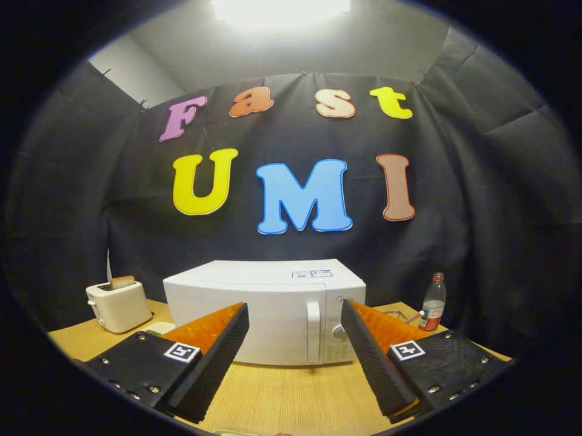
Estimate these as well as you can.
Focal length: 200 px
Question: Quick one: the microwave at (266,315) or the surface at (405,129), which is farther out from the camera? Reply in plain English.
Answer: The surface at (405,129), I'd say.

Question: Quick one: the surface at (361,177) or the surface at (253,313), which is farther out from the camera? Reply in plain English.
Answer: The surface at (361,177), it's more distant.

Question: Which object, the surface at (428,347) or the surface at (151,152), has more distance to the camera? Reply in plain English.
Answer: That would be the surface at (151,152).

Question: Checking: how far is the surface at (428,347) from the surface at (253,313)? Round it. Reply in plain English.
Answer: About 32 centimeters, straight-line.

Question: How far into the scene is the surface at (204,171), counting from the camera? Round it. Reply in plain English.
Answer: About 75 centimeters from the camera.

